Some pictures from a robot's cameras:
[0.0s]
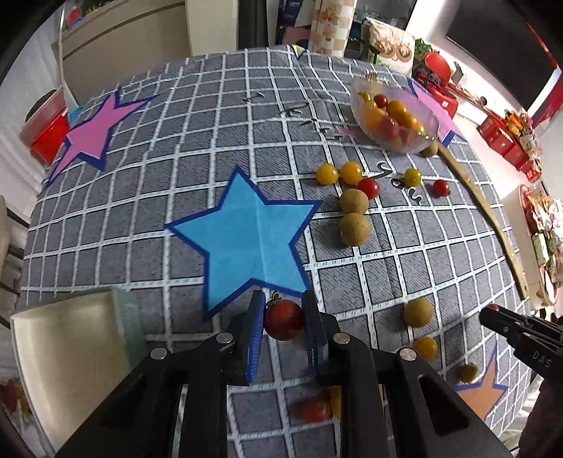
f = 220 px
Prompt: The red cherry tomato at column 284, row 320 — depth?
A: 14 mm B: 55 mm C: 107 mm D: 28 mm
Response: C: 107 mm

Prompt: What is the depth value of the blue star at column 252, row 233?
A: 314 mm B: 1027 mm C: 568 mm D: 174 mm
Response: D: 174 mm

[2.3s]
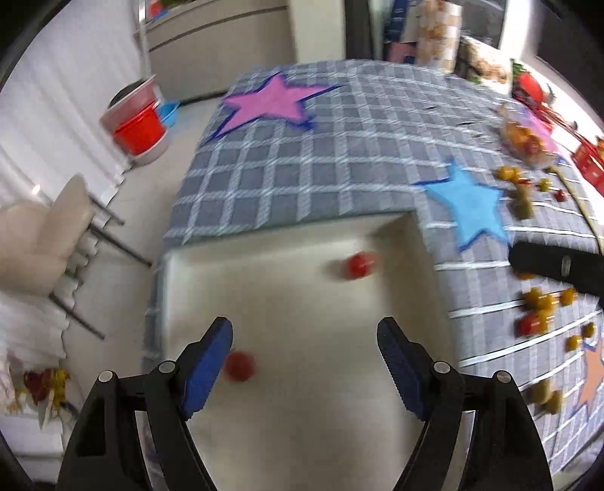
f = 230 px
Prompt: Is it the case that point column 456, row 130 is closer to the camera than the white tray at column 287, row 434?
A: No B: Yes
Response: A: No

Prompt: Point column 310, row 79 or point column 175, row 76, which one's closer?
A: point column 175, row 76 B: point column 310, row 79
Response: B: point column 310, row 79

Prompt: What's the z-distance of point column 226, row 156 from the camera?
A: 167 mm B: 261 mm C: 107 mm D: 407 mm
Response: B: 261 mm

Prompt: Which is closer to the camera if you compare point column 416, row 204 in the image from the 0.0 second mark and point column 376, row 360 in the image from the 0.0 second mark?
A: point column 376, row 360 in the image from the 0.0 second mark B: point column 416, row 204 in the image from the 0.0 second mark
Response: A: point column 376, row 360 in the image from the 0.0 second mark

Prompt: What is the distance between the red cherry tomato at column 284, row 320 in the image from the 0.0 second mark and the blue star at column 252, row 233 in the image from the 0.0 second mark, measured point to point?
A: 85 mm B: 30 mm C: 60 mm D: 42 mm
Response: A: 85 mm

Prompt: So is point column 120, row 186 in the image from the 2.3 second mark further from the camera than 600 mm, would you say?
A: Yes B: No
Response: A: Yes

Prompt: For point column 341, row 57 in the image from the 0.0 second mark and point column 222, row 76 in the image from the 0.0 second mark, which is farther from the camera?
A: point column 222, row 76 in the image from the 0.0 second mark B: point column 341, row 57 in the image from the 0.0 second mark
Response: B: point column 341, row 57 in the image from the 0.0 second mark

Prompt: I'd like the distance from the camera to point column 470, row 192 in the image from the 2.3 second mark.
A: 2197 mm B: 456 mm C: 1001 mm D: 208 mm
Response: D: 208 mm

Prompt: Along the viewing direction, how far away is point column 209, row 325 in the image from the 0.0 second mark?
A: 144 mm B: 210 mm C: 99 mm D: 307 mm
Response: A: 144 mm

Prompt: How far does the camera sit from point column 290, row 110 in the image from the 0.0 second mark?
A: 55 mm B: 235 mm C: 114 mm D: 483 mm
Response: B: 235 mm

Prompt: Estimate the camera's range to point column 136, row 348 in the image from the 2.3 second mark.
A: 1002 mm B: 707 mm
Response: B: 707 mm

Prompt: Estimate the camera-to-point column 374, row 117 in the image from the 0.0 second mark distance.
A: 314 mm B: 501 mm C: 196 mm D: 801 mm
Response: C: 196 mm

